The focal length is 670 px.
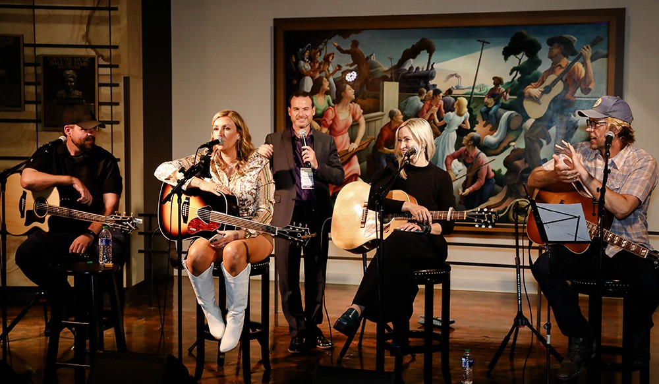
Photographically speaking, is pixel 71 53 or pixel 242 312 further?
pixel 71 53

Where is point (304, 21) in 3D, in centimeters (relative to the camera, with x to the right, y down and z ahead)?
(-28, -187, 735)

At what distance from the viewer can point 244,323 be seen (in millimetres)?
4316

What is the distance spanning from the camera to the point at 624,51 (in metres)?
6.68

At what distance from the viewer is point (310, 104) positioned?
4.93 meters

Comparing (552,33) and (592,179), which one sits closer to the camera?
(592,179)

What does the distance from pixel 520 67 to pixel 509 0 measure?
72 centimetres

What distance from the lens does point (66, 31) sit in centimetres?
638

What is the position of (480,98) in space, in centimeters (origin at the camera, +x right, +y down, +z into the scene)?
(157, -97, 699)

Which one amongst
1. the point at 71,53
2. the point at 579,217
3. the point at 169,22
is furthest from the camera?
the point at 169,22

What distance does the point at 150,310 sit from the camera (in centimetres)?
626

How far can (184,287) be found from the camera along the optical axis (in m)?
7.49

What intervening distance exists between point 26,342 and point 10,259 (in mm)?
1536

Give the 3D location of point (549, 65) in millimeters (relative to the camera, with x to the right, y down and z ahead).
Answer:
(2233, -1281, 6805)

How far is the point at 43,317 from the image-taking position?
19.7 ft

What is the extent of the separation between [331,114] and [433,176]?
2.98 metres

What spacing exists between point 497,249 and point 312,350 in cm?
293

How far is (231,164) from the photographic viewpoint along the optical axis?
4.64 metres

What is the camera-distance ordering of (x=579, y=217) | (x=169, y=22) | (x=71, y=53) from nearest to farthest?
1. (x=579, y=217)
2. (x=71, y=53)
3. (x=169, y=22)

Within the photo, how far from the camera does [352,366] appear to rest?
4.62 m

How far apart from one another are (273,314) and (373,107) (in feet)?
8.22

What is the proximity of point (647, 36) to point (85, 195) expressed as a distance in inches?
215

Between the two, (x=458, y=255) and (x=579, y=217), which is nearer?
(x=579, y=217)
